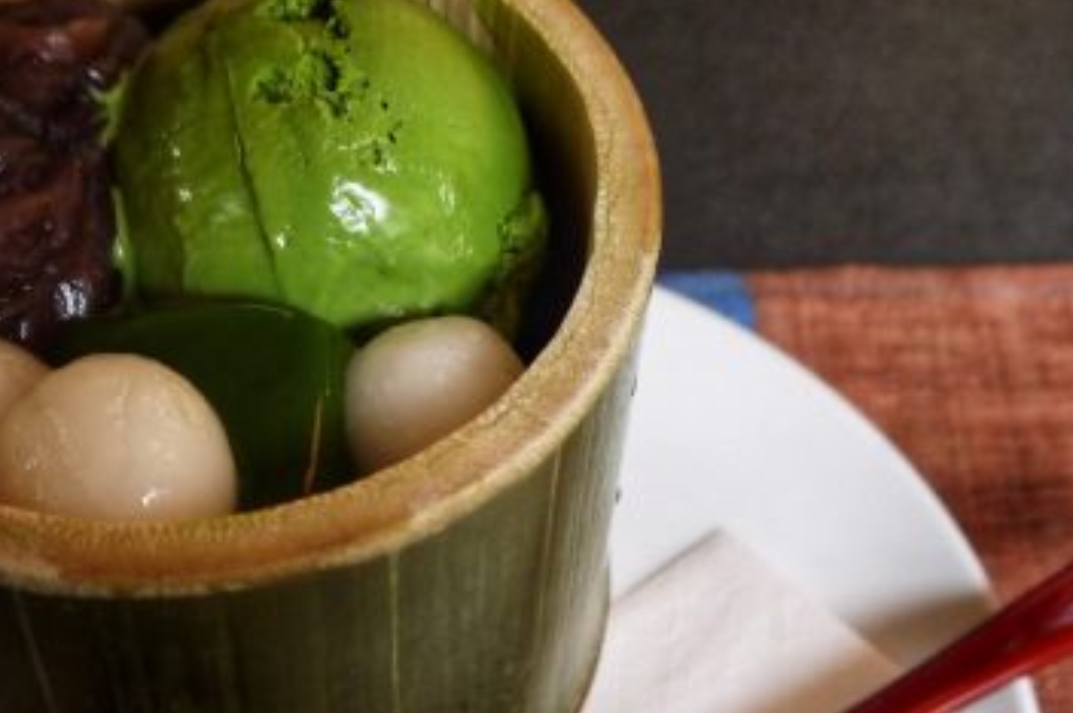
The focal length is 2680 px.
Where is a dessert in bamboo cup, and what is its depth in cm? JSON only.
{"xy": [251, 617], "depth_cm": 26.0}
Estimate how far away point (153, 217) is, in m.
0.305
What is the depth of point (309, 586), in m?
0.259
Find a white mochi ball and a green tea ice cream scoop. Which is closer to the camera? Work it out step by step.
White mochi ball: at (114, 446), depth ≈ 26.8 cm
Green tea ice cream scoop: at (327, 159), depth ≈ 29.8 cm
Depths: 26.8 < 29.8
Closer: white mochi ball
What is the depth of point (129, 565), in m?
0.254
